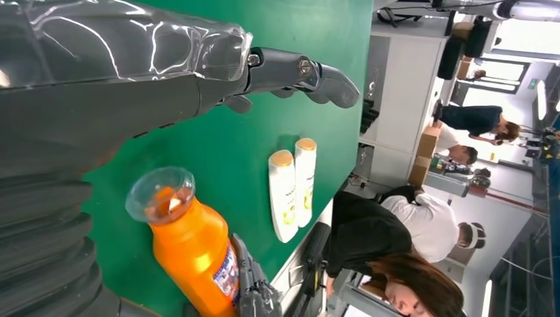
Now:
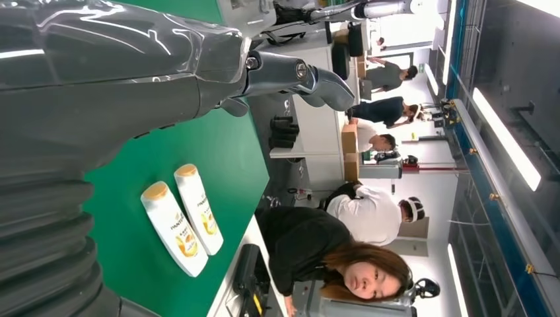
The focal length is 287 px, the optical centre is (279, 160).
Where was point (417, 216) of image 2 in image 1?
[475, 243]
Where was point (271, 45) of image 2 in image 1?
[382, 23]
